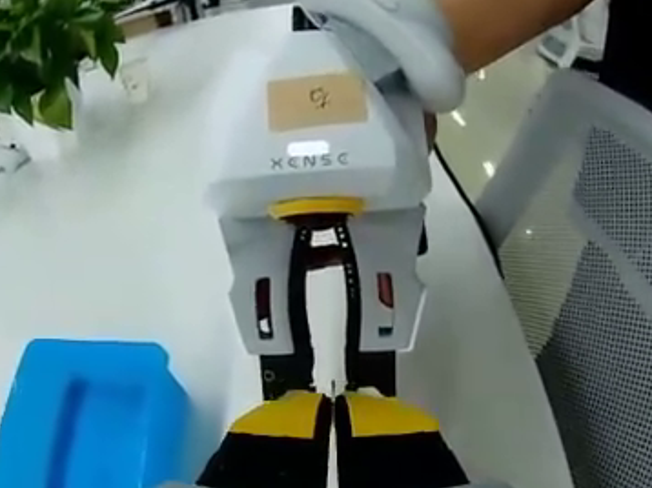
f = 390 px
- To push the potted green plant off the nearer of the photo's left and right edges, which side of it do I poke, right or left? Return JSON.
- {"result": "right"}
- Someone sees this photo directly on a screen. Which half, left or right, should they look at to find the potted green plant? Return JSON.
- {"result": "left"}
